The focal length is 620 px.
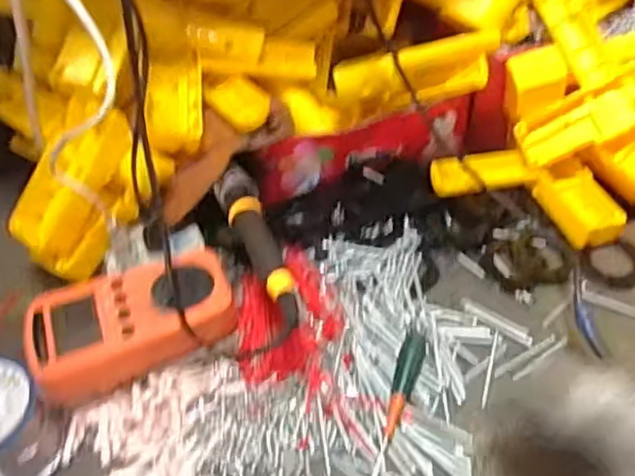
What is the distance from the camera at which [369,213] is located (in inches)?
21.27

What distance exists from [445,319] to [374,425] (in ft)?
0.333

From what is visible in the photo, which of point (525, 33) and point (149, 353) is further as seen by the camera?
point (525, 33)

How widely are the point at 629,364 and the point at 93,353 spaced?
0.368m

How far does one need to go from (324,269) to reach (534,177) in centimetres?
21.0

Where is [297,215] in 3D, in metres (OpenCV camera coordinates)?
(-0.017, -0.022, 0.569)

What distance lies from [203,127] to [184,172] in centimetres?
3.9

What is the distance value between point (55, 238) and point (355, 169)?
24.8cm

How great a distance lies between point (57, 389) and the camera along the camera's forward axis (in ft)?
1.428

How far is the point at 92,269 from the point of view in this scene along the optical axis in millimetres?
494

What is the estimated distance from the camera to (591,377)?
31.6cm

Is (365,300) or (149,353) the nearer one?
(149,353)

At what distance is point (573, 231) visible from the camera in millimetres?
514

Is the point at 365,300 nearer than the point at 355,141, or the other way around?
the point at 365,300

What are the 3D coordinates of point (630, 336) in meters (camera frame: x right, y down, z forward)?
(0.238, 0.075, 0.461)

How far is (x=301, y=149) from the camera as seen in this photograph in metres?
0.527

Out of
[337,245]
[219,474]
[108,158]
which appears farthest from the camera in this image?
[337,245]

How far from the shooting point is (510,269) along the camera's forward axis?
507 mm

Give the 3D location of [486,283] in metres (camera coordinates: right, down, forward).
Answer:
(0.139, 0.037, 0.502)

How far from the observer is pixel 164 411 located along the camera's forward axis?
429 millimetres

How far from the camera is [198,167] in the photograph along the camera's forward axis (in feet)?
1.633

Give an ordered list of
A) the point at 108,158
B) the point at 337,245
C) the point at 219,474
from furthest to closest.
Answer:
the point at 337,245 > the point at 108,158 > the point at 219,474

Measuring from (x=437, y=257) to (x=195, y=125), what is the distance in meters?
0.226
